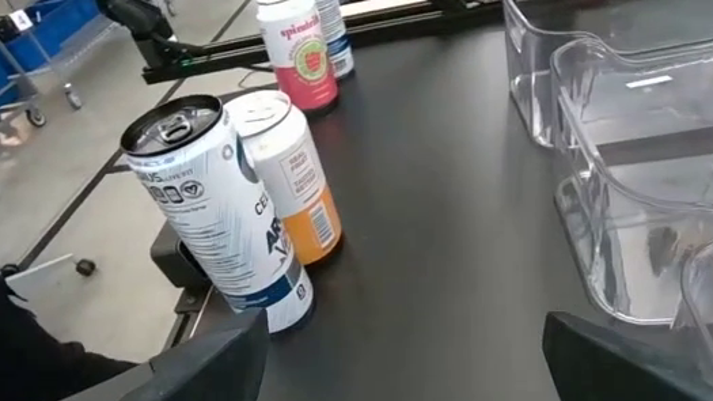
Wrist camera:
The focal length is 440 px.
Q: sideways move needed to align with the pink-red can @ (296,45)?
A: left 8.7 cm
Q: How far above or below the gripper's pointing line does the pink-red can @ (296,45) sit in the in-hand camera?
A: up 9.3 cm
